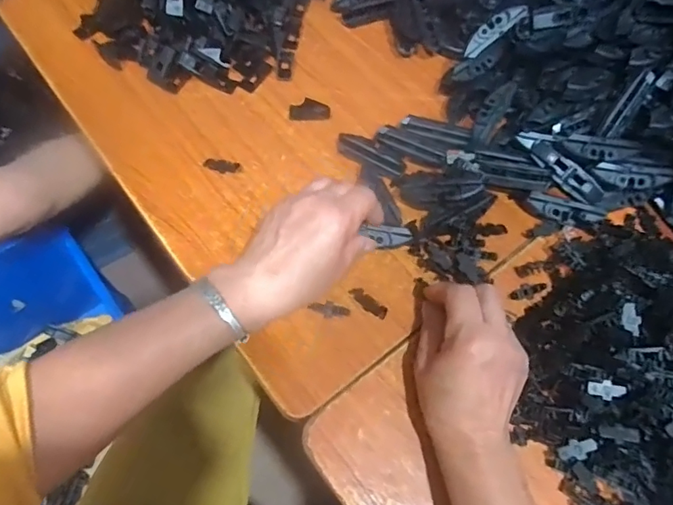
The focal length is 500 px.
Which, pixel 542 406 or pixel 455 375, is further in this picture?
pixel 542 406

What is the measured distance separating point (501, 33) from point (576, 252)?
227 mm

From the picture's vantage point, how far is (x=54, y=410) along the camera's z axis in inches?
11.68

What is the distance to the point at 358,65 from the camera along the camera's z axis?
557 mm

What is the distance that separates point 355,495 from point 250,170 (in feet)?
0.978

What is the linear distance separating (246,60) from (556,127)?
325 millimetres

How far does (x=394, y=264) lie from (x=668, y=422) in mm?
227

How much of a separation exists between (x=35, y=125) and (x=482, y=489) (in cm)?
96.5

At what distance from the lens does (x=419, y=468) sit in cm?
37.8

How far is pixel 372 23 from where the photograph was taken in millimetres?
588

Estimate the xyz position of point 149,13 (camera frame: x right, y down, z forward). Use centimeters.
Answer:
(-20.6, -26.3, 54.3)

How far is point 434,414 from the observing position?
35.5cm

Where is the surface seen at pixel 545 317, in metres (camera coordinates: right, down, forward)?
(0.177, 0.055, 0.432)

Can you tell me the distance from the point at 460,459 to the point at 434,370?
0.060 m

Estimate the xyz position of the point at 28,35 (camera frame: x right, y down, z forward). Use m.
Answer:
(-0.344, -0.242, 0.545)

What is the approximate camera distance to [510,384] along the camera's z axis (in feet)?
1.177

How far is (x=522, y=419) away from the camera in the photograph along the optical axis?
394 mm

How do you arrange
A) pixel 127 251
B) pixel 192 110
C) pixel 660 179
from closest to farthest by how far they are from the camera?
pixel 660 179 < pixel 192 110 < pixel 127 251

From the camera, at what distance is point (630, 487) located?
0.364 m

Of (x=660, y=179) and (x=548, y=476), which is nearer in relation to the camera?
(x=548, y=476)

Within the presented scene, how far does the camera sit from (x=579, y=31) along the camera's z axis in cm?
44.8

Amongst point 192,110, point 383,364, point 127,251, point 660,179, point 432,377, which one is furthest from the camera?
point 127,251

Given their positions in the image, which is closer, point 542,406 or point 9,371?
point 9,371
